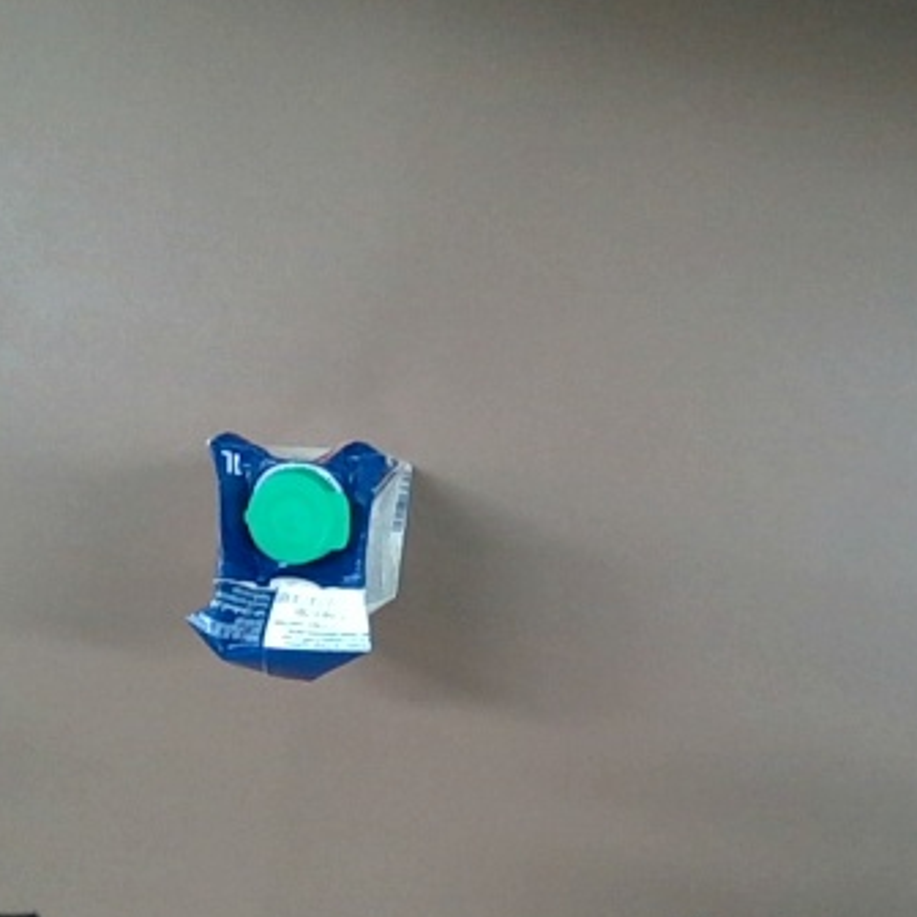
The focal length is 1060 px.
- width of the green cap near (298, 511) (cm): 3.4
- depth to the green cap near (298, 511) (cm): 34.3
